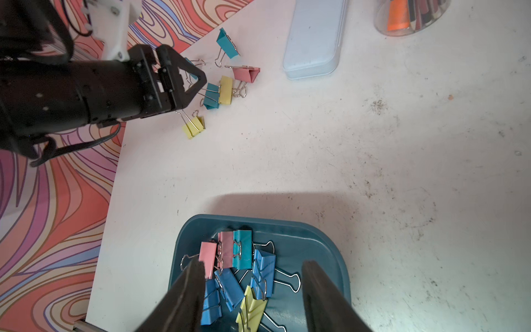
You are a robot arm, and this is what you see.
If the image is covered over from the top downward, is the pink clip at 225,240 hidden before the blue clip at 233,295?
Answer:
yes
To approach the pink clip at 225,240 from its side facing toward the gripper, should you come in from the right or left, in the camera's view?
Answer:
right
